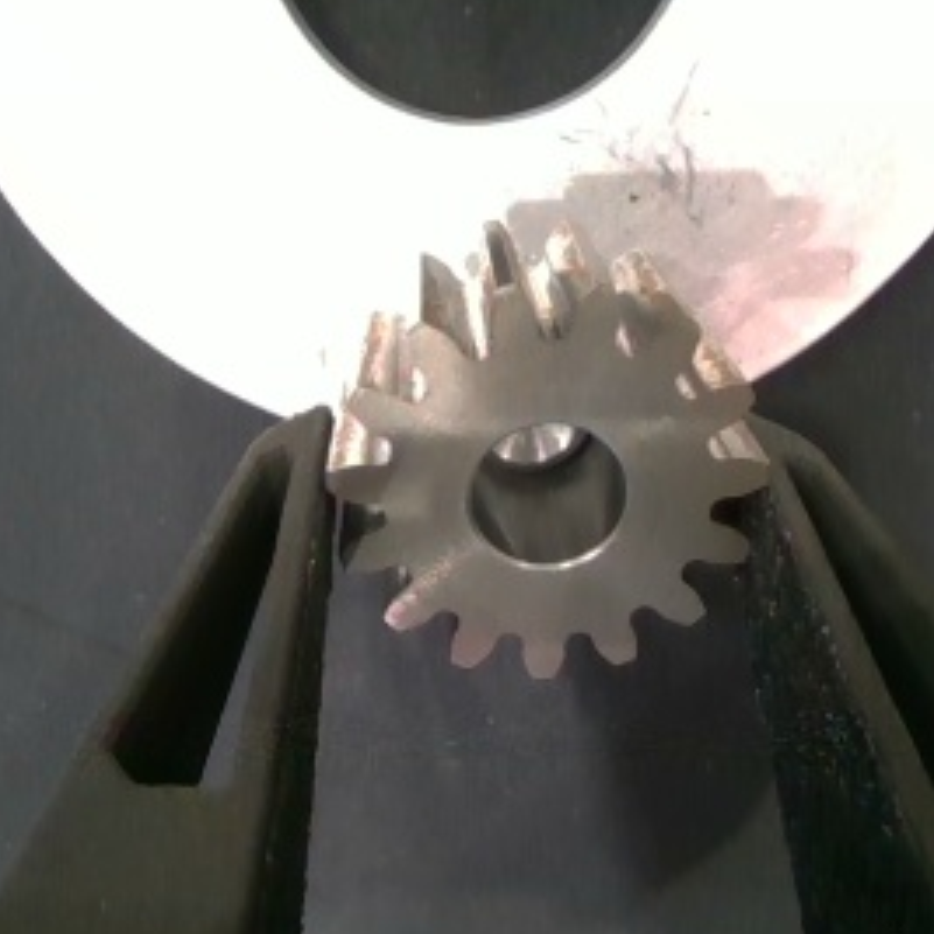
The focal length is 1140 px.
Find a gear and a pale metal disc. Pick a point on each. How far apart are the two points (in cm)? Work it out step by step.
Gear: at (540, 491), depth ≈ 12.1 cm
Pale metal disc: at (236, 194), depth ≈ 14.4 cm
Gap in the image plane ≈ 5.2 cm
Depth gap = 14.4 - 12.1 = 2.3 cm
Total distance = √(gap in the image plane² + depth gap²) = √(5.2² + 2.3²) = 5.7 cm
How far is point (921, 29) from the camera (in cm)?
13.5
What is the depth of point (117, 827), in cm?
7.3
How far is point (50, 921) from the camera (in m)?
0.068
